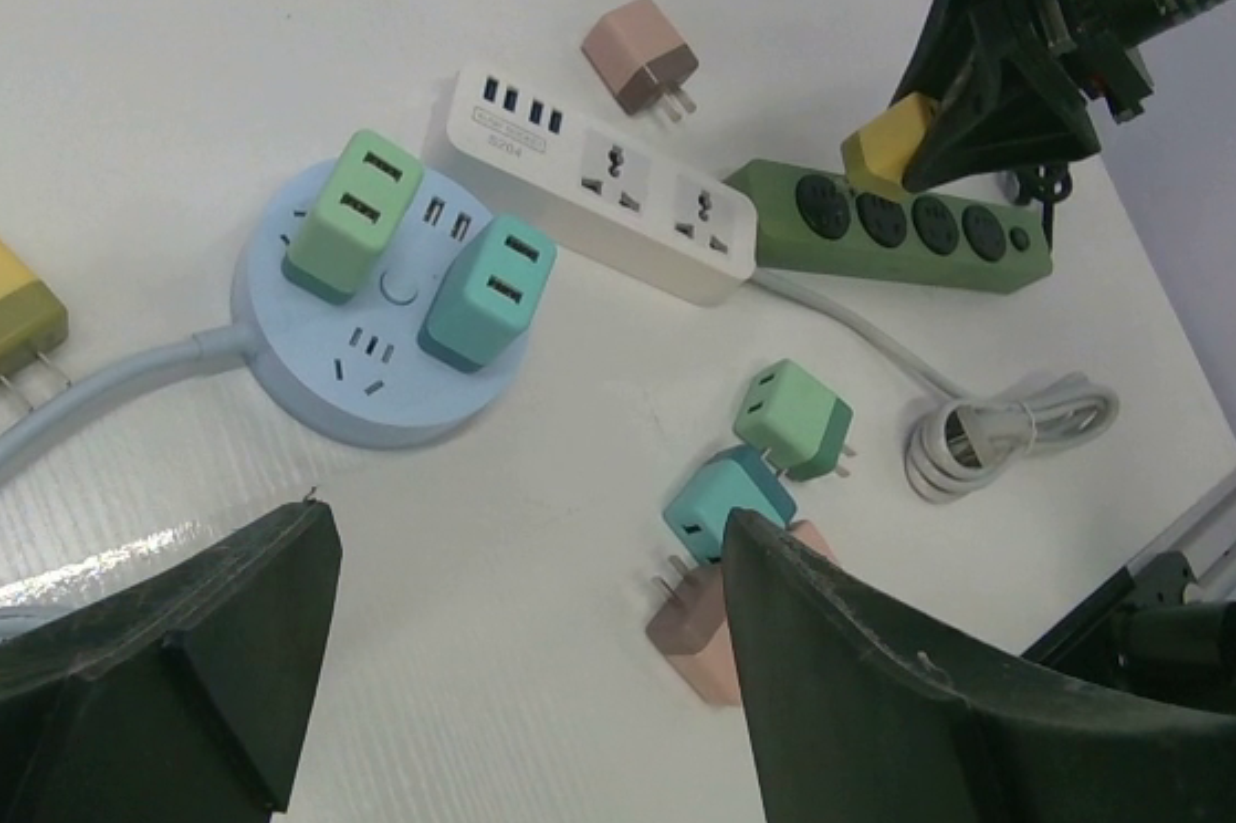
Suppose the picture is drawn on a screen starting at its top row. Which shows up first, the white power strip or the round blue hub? the white power strip
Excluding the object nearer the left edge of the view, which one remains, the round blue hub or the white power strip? the white power strip
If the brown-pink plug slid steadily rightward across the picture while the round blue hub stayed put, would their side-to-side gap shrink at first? no
